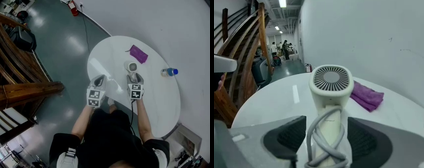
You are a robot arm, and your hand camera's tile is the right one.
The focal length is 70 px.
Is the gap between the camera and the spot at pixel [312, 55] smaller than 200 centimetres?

Yes

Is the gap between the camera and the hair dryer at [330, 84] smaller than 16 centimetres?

Yes

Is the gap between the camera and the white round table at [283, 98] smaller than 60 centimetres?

Yes

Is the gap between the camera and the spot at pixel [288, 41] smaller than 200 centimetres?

No

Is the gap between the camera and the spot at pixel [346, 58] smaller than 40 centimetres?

No

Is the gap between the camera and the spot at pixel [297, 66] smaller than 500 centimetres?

Yes

